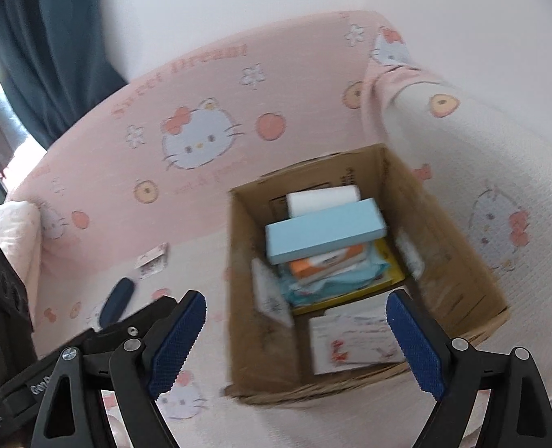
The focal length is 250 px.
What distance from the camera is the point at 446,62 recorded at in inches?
12.90

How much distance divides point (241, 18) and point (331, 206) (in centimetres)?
50.2

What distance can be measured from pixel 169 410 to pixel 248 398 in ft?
1.036

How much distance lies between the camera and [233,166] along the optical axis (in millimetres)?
580

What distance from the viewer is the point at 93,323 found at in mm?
522

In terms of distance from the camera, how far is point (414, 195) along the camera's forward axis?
10.84 inches

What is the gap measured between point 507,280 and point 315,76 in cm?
54.6

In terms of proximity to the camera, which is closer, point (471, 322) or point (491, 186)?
point (471, 322)

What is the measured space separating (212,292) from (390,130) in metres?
0.497

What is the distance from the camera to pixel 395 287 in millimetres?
358

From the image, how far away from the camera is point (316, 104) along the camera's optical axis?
52.7 cm

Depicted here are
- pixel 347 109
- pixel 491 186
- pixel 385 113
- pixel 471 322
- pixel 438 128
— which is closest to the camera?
pixel 471 322

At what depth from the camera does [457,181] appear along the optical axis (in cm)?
30.3

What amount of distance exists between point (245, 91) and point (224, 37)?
157 mm

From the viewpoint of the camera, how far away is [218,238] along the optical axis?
600 mm

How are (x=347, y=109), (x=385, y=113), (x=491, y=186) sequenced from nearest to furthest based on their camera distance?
(x=491, y=186) < (x=385, y=113) < (x=347, y=109)

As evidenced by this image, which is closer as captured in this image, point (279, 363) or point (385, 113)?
point (279, 363)

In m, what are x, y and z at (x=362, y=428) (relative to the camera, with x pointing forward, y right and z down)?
(0.241, 0.110, 0.281)

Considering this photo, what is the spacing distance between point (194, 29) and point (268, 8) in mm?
183

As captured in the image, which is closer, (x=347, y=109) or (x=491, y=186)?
(x=491, y=186)

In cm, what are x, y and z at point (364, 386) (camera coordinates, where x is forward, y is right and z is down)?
(14.3, 6.0, 11.7)

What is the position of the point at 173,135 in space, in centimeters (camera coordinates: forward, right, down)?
(52.5, -24.3, -20.6)

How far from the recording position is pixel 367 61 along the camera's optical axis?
0.468 m
